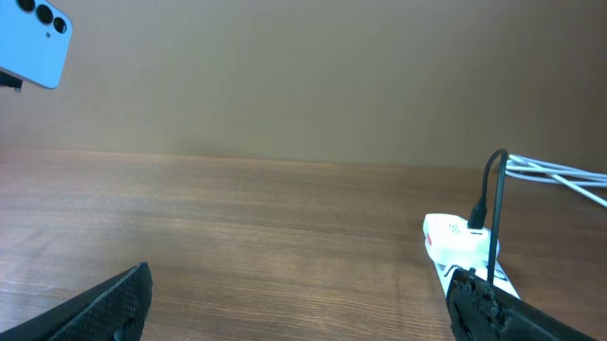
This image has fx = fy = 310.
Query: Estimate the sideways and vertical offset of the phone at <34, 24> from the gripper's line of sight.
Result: 0.217 m to the left; 0.076 m up
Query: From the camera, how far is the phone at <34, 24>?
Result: 0.248 m
